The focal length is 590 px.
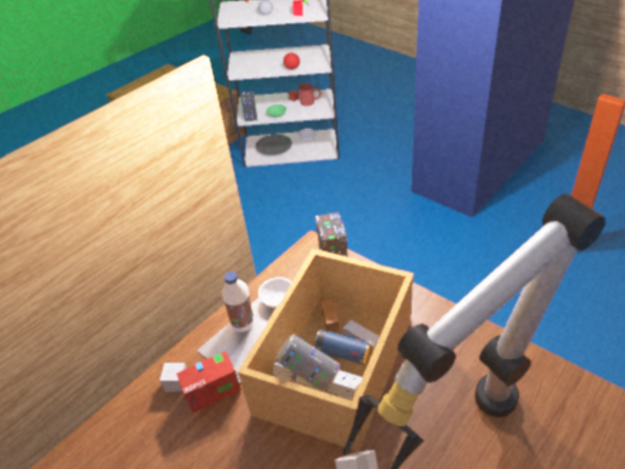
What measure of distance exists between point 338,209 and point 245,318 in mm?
1477

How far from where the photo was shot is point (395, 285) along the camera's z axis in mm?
1396

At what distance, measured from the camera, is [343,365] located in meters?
1.392

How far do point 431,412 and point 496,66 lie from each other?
4.956ft

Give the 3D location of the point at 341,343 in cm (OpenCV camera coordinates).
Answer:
(6.8, 25.8, 137.6)

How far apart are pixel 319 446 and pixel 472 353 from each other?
428 mm

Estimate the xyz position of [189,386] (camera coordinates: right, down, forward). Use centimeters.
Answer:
(-26.6, 33.2, 129.6)

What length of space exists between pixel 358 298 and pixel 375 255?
3.768 ft

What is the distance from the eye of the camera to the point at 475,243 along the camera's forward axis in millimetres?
2618

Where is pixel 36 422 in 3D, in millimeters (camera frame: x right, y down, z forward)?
(-759, 521, 1679)

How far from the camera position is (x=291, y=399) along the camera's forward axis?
119.5cm

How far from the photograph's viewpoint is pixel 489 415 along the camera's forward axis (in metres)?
1.254

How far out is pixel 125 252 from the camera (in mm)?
1680

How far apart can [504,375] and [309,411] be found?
40.2cm

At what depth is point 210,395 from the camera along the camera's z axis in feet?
4.356

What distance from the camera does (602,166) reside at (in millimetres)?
2202

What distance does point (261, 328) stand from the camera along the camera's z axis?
1.500m

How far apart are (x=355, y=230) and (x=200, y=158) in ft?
3.755
